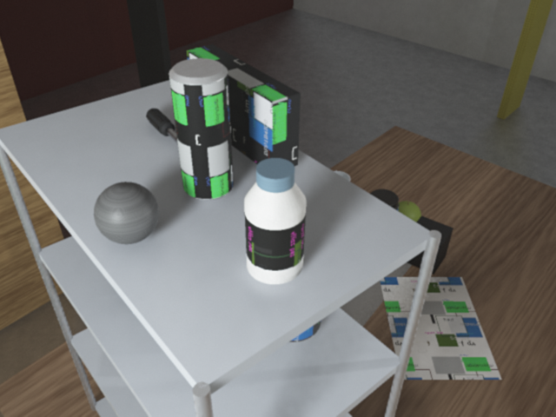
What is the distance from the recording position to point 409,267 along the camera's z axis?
133.8 centimetres

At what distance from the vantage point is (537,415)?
1011 mm

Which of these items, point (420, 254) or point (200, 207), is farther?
point (420, 254)

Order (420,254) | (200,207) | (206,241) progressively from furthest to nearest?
1. (420,254)
2. (200,207)
3. (206,241)

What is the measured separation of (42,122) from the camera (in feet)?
2.197

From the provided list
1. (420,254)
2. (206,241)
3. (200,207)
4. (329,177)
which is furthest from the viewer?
(420,254)

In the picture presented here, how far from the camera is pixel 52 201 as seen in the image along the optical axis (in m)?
0.538

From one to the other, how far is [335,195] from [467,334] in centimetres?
77.5

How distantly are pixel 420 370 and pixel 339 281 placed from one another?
0.740 m

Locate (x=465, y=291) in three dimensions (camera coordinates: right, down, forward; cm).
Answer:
(45.9, 20.3, 127.1)

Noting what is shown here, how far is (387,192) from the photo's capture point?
4.430 ft

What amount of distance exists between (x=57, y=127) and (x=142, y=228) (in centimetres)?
28.0

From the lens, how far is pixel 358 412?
1.017 meters

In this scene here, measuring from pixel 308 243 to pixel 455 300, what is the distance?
2.877ft

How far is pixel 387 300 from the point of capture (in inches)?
49.10

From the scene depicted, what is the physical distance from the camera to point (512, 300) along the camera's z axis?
1.251m

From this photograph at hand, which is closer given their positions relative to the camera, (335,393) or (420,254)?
(335,393)

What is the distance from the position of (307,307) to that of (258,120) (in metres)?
0.223

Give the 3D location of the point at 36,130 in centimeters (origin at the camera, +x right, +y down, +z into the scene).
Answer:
(-29.9, -9.6, 65.4)

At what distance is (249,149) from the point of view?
1.959ft

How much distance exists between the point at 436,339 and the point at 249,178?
0.768m

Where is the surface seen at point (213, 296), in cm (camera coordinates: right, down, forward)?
(-5.4, 7.3, 43.6)
